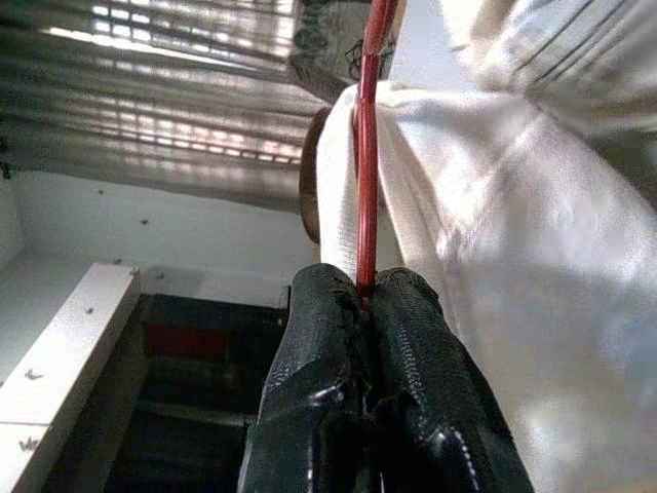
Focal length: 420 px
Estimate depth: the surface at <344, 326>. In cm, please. roughly 6.7 centimeters
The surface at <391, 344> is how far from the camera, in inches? roughly 2.7 inches
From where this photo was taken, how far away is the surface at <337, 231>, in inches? roughly 4.7 inches
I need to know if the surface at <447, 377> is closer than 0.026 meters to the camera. no
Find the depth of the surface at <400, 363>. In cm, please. roughly 6.4 centimeters
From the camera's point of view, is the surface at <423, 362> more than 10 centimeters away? no
